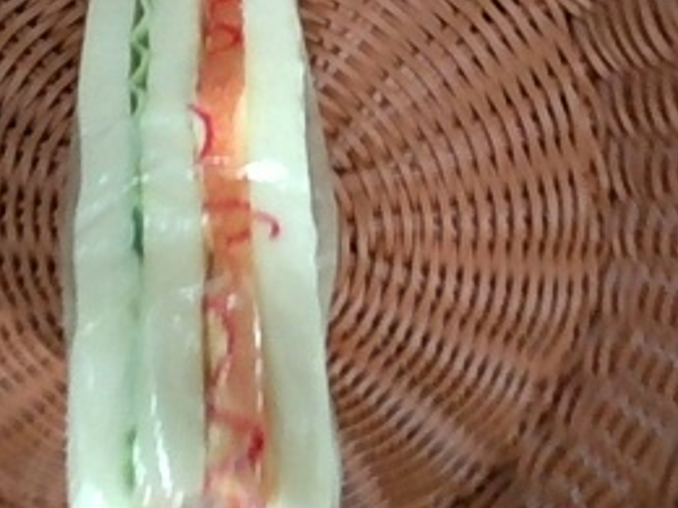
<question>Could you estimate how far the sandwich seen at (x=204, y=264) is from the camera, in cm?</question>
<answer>~19.3 cm</answer>
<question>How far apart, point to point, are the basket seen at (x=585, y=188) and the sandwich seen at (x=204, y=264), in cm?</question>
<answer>~13.2 cm</answer>
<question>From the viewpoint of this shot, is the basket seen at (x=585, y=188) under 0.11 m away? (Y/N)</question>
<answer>N</answer>
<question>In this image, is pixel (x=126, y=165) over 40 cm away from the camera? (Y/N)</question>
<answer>N</answer>
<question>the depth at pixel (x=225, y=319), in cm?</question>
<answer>~18.9 cm</answer>
